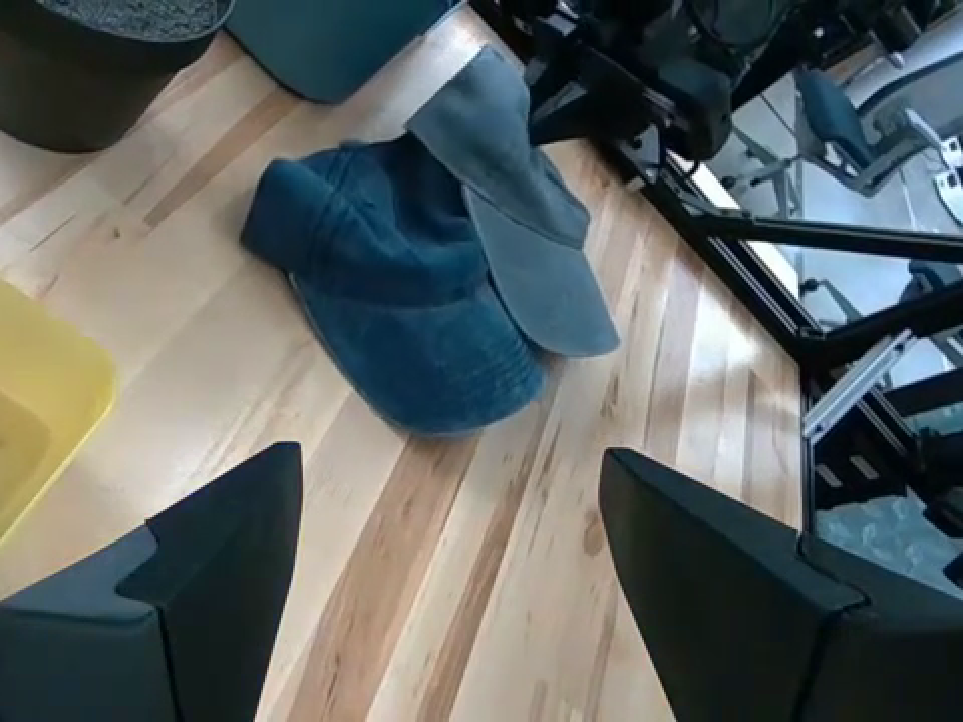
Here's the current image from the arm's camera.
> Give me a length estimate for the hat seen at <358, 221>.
Roughly 19.2 centimetres.
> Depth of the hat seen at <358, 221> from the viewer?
Around 34.7 centimetres.
